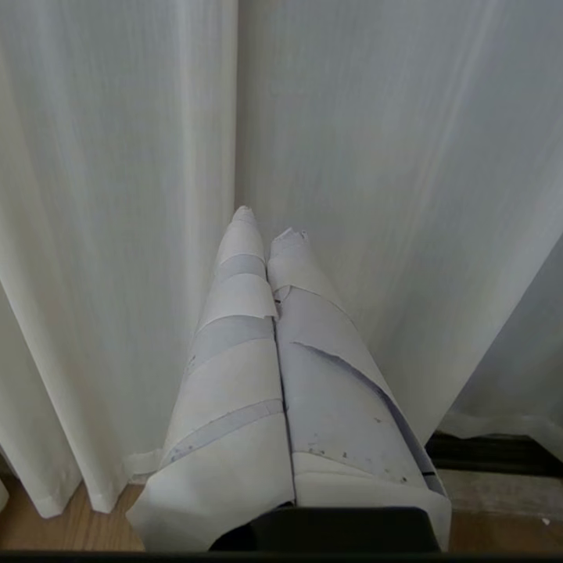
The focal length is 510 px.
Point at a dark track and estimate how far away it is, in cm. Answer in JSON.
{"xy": [494, 454], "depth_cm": 99.3}
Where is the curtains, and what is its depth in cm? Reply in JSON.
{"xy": [73, 235], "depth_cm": 62.9}
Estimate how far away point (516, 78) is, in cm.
44.7
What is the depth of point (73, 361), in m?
0.733
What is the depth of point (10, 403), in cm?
74.2
